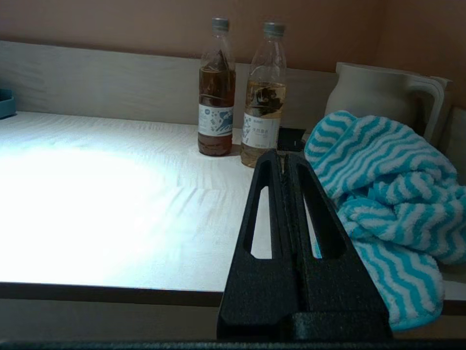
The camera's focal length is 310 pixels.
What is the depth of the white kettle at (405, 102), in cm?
44.6
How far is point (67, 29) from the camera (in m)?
0.679
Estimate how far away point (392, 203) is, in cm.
36.4
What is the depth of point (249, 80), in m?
0.512
